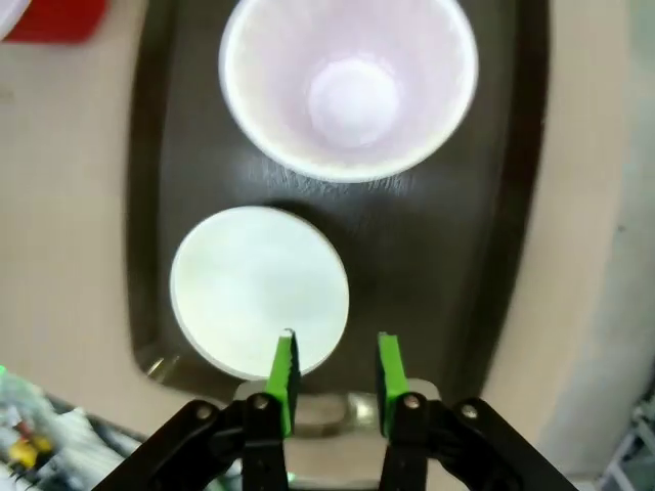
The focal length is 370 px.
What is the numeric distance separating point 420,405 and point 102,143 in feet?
0.992

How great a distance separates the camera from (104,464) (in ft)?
1.855

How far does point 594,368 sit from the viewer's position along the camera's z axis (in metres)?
1.217

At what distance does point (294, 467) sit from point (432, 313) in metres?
0.210

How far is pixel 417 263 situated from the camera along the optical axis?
0.264 m

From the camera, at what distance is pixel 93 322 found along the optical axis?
305 millimetres

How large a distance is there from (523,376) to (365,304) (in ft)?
0.531

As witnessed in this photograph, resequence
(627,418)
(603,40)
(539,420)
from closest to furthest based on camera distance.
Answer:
(603,40) → (539,420) → (627,418)

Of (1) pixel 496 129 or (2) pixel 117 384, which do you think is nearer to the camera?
(1) pixel 496 129

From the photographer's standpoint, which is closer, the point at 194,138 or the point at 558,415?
the point at 194,138

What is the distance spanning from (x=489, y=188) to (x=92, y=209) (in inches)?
12.73

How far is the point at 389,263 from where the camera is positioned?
0.266 m

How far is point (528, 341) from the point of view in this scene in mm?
279

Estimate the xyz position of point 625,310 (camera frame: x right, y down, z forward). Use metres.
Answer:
(1.174, 0.225, 1.145)

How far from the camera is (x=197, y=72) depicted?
239 millimetres

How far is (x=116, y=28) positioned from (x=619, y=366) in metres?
1.846

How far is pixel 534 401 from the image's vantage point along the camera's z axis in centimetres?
29.3

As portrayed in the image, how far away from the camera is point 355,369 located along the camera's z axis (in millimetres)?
290

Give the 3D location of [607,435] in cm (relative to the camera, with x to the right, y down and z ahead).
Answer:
(134.1, 88.4, 129.6)

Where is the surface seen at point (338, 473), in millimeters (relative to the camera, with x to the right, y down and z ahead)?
(6, 218, 326)

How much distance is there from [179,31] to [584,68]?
0.314 metres

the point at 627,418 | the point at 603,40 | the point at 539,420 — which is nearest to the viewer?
the point at 603,40
